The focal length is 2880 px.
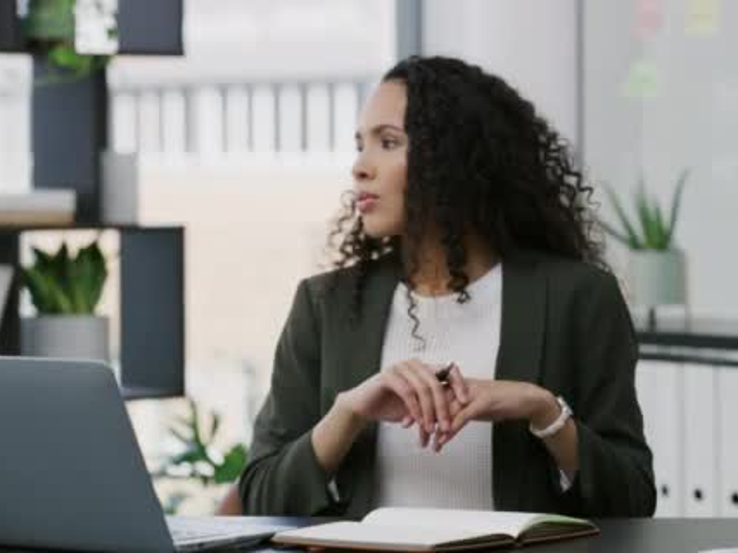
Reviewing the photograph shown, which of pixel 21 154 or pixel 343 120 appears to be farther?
pixel 343 120

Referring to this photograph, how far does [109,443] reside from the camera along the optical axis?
2929mm

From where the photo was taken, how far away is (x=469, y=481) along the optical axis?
3.90 metres

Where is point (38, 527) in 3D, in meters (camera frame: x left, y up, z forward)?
(0.35, -0.27, 3.08)

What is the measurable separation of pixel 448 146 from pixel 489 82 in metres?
0.21

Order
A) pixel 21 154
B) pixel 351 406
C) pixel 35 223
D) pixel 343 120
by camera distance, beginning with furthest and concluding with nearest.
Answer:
pixel 343 120
pixel 21 154
pixel 35 223
pixel 351 406

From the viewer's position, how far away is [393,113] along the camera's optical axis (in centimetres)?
411

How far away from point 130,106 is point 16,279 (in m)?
3.09

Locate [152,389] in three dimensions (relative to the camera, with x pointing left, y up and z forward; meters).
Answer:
(0.49, -0.26, 6.54)

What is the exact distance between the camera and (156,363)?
6.56m

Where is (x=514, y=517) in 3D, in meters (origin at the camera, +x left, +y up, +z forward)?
(-0.16, -0.27, 3.18)

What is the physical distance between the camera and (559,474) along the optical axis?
151 inches

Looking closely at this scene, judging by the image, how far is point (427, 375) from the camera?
11.3ft

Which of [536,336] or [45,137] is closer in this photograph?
[536,336]

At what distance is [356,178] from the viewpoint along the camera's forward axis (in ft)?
13.2

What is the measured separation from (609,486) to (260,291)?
5.66 metres

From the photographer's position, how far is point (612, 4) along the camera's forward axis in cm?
778

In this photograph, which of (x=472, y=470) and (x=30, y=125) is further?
(x=30, y=125)

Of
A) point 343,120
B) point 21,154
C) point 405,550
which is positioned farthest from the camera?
point 343,120

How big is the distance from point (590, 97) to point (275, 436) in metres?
3.99

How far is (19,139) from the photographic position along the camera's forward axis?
291 inches

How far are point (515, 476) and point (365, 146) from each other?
542 millimetres

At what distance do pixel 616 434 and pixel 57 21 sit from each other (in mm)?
2471
